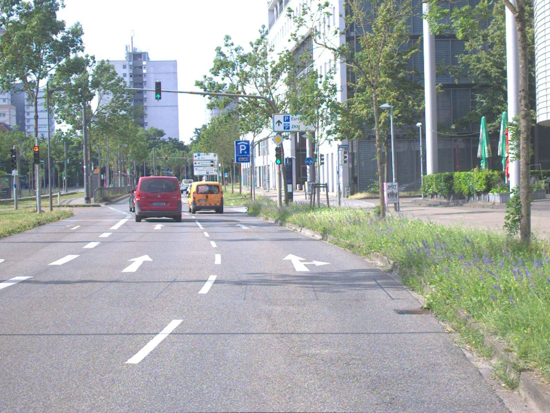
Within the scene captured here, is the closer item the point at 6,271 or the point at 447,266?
the point at 447,266

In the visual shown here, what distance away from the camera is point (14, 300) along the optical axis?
47.0ft

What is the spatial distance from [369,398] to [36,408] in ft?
7.26

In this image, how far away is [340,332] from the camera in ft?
37.6

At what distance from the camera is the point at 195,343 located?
35.3 ft

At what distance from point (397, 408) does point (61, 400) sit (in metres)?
2.26

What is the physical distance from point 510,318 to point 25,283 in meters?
8.58

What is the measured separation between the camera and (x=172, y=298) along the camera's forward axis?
1466cm

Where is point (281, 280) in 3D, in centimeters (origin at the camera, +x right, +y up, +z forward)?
(9, -107, 1728)

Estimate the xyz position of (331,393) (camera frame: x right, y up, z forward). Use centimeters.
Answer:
(39, -130, 825)

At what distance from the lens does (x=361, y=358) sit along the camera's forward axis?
9801 mm

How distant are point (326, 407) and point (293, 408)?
0.21m

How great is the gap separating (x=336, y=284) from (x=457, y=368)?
7295 mm

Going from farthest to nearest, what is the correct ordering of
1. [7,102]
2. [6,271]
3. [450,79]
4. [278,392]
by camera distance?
[450,79]
[7,102]
[6,271]
[278,392]

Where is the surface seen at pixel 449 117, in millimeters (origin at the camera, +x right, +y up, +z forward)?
(11553, 5875, 78198)

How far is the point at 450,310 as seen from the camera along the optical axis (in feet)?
42.8

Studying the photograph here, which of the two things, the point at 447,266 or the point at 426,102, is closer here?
the point at 447,266

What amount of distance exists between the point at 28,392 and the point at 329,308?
5991 millimetres

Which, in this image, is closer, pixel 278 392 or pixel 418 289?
pixel 278 392

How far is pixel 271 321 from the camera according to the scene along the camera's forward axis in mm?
12402

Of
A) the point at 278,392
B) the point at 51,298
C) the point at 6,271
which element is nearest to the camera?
the point at 278,392

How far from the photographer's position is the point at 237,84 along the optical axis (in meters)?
55.4

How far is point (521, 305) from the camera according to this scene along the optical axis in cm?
982
